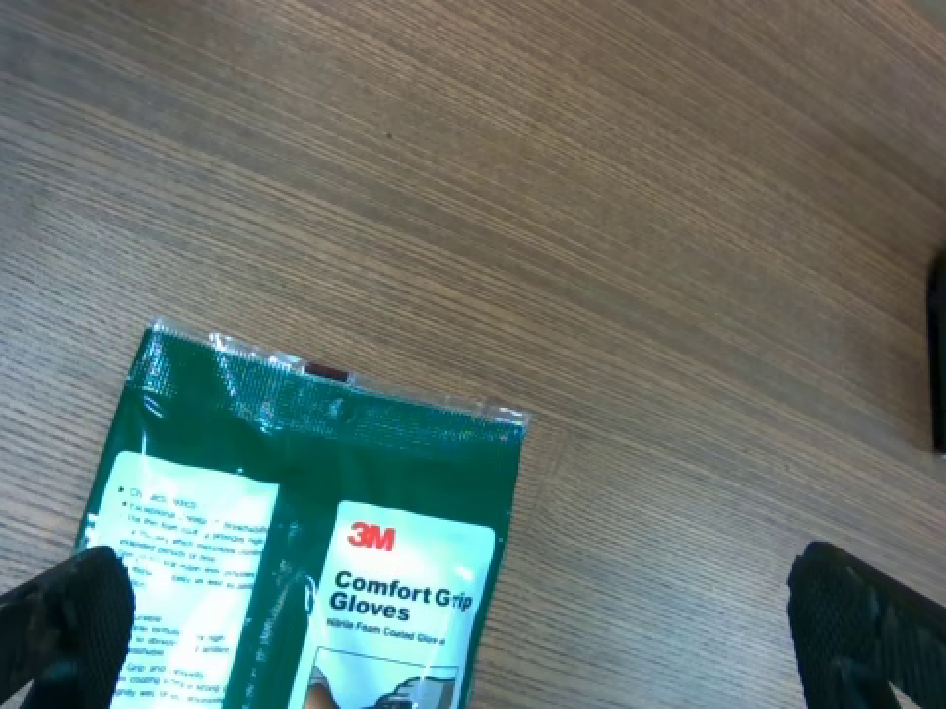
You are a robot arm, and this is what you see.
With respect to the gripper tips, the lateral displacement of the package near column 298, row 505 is 5.4 cm left.
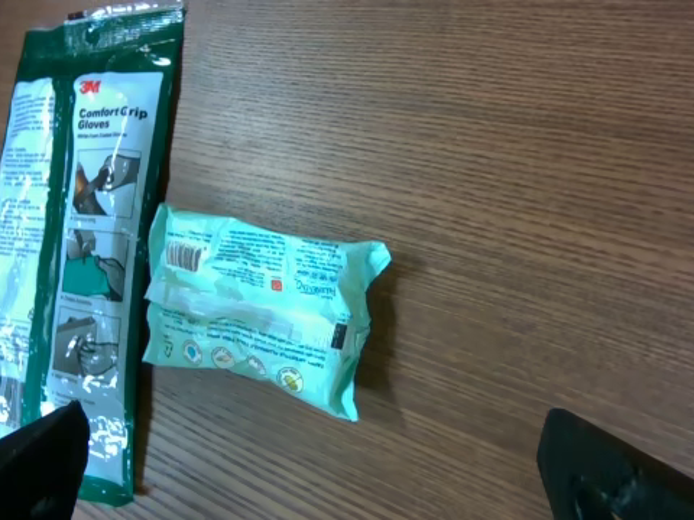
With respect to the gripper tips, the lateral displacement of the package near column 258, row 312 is 2.6 cm left.
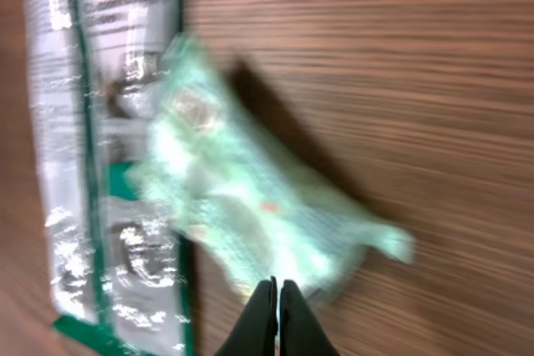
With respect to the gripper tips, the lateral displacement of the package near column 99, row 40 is 10.1 cm left.
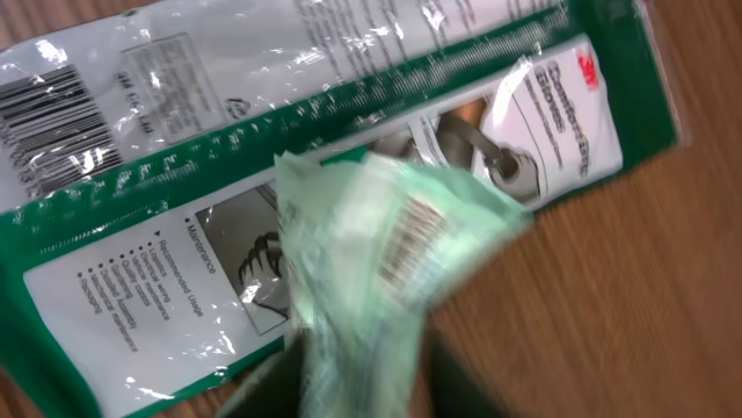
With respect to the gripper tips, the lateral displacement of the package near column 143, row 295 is 7.9 cm left.
